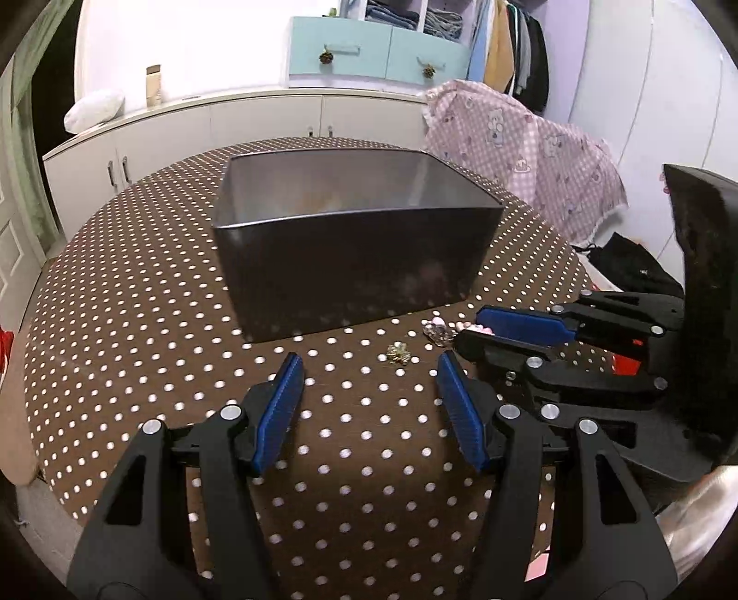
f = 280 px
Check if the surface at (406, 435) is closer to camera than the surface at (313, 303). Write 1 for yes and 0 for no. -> 1
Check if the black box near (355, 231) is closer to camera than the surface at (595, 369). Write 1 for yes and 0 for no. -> 1
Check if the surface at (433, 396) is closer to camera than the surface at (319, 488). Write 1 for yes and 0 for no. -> 0
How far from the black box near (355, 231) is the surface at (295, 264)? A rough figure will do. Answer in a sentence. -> That's roughly 3 cm.
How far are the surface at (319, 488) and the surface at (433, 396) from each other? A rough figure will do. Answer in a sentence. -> My estimate is 7 cm.
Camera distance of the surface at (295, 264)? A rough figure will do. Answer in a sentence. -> The surface at (295, 264) sits about 11 cm away.
